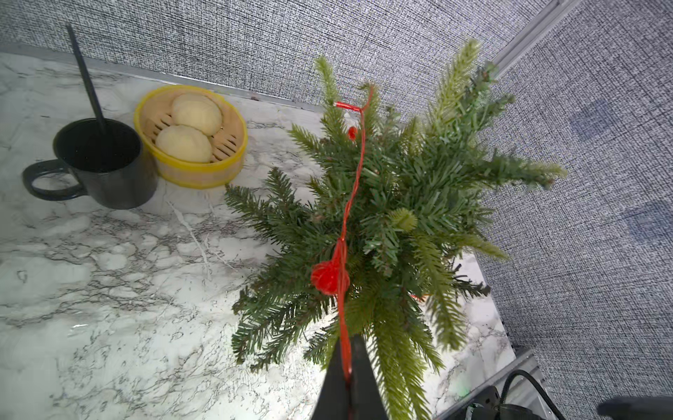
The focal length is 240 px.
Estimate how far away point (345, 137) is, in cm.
22.3
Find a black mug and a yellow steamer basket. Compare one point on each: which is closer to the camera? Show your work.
Black mug: pixel (110, 162), depth ≈ 34.0 cm
Yellow steamer basket: pixel (188, 174), depth ≈ 37.6 cm
Comparison: 34.0 < 37.6
Closer to the camera: black mug
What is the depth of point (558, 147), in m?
0.591
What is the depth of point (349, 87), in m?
0.650
